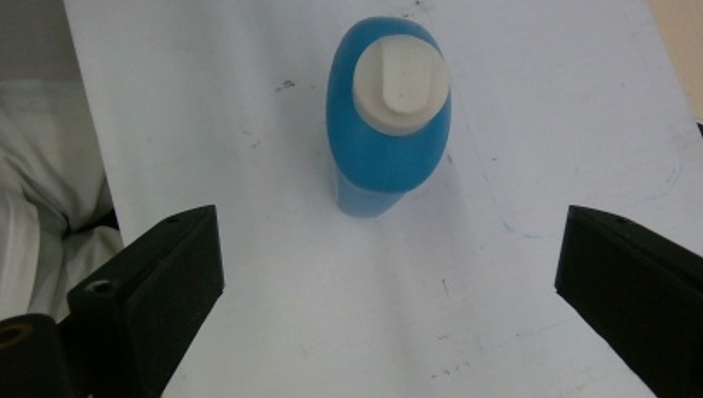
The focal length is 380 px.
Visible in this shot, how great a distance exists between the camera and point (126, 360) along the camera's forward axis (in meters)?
0.062

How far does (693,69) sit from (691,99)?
0.028 meters

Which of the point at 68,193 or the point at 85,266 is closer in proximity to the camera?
the point at 85,266

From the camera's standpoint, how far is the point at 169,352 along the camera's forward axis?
7.2cm

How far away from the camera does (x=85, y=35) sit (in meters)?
0.313

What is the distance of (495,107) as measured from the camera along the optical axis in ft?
1.060

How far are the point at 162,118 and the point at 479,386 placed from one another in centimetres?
33.9

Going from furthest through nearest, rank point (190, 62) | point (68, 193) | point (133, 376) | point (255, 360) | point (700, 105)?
point (68, 193) > point (700, 105) > point (190, 62) > point (255, 360) > point (133, 376)

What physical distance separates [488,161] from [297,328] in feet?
0.690

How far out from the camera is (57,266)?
40.5 cm

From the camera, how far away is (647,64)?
0.334 m

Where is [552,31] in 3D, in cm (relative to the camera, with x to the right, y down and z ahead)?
(18.0, -15.0, 33.3)

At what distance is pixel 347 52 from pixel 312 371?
243mm

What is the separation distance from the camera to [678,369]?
0.065 m

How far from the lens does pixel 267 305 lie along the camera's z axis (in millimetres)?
297

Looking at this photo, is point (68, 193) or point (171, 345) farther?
point (68, 193)

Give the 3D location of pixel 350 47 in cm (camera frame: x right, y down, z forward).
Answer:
(0.0, -6.2, 15.2)
